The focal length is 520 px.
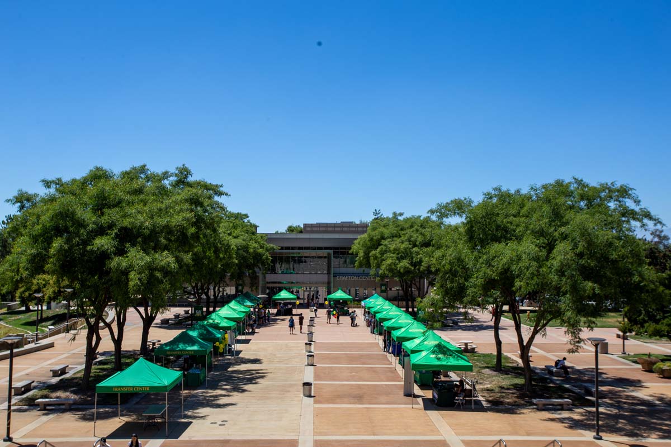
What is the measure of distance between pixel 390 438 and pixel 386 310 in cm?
2067

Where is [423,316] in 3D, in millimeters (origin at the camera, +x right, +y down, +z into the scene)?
(3836, 4082, 22969)

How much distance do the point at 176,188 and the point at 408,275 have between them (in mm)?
24922

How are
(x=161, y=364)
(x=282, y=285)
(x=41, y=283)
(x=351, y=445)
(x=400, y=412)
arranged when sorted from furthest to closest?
(x=282, y=285) → (x=41, y=283) → (x=161, y=364) → (x=400, y=412) → (x=351, y=445)

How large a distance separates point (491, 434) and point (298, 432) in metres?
6.10

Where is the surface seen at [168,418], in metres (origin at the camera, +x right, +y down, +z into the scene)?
(-5.69, 6.64, 17.80)

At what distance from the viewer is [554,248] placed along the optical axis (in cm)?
1905

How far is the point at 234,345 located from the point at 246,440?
648 inches

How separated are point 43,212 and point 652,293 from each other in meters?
23.7

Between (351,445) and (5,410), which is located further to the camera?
(5,410)

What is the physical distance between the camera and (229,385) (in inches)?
918

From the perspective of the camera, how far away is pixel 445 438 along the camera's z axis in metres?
16.3

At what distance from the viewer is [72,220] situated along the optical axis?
19844 mm

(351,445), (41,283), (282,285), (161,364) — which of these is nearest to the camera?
(351,445)

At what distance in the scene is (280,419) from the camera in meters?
18.0

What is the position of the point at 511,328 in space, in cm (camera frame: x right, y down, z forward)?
(1507, 900, 4475)

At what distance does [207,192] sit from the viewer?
3125cm

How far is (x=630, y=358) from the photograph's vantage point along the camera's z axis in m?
30.5

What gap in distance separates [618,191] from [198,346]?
19091mm

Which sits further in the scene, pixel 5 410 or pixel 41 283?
pixel 41 283

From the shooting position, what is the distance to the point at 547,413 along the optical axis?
19.3 m

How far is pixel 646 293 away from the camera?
1972 centimetres

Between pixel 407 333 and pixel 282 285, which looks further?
pixel 282 285
